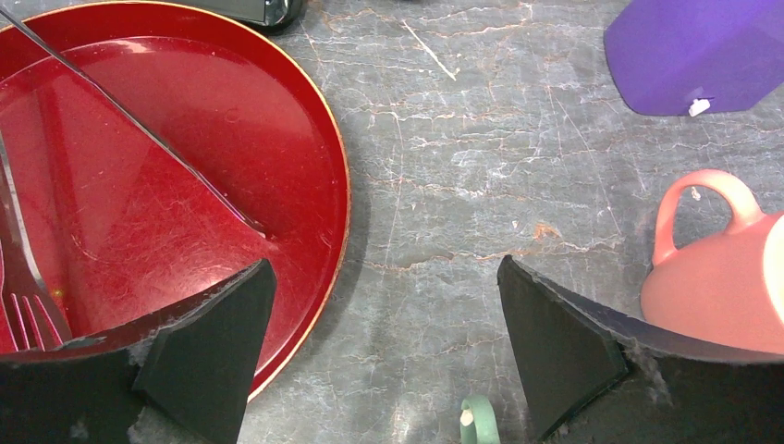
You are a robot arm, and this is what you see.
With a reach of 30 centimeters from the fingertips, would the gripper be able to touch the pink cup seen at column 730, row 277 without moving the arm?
yes

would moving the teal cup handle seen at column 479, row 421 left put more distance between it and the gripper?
no

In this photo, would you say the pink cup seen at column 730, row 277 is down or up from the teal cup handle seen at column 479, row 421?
up

